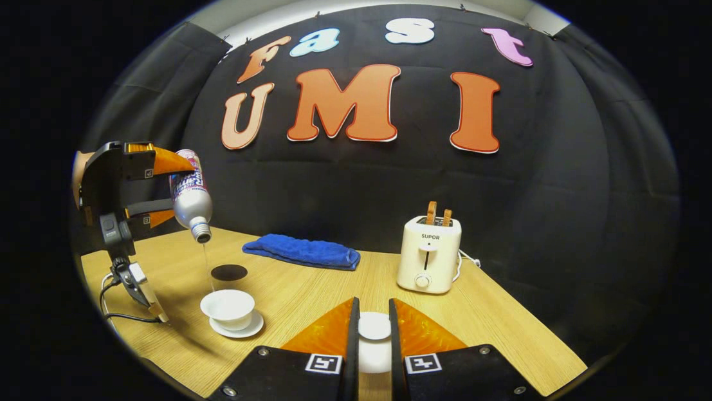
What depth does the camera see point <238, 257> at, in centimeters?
Roughly 56.3 cm

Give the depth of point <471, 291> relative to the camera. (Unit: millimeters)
Roughly 378 mm

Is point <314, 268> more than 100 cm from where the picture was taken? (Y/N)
N

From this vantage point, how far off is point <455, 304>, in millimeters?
Roughly 336 mm

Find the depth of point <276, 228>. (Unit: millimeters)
Roughly 770 mm

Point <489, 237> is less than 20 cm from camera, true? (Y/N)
N

